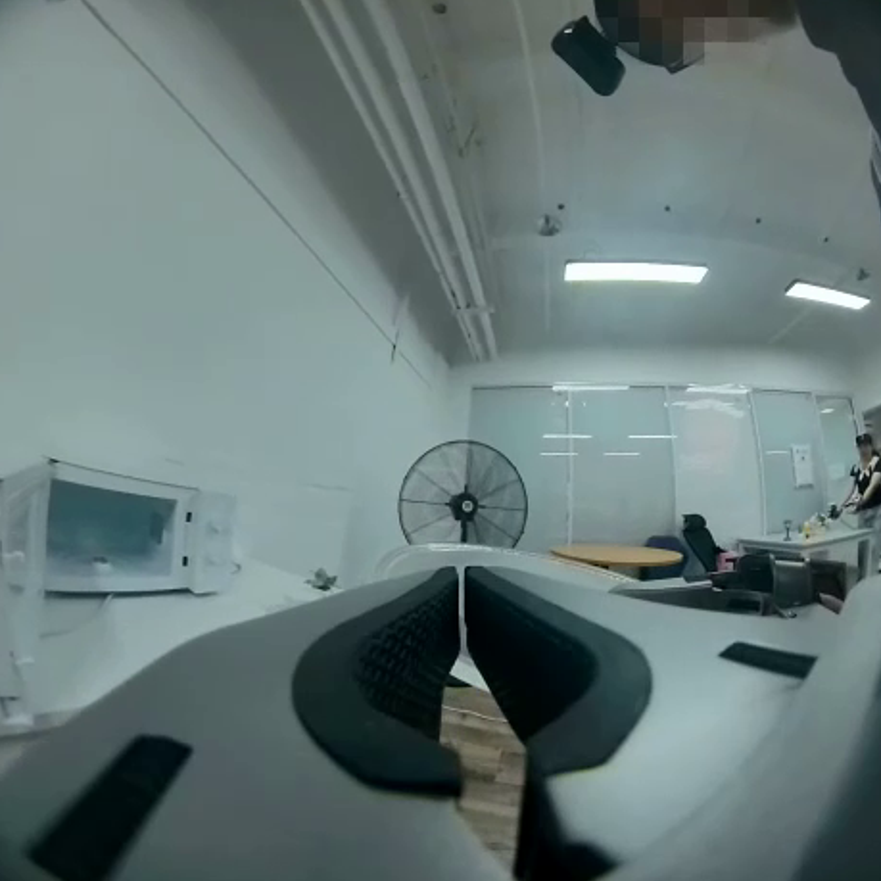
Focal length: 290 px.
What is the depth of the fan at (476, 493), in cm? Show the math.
Physical size ≈ 70.1 cm
Edge pixels: (400, 492), (524, 495)
Size in the image = √((524 − 400)² + (495 − 492)²) = 124 px
Distance from the camera = focal length × physical size / size in the image = 290 × 70.1 / 124 = 163.9 cm
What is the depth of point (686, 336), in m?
2.545
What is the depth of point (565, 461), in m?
2.593
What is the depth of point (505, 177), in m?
1.842
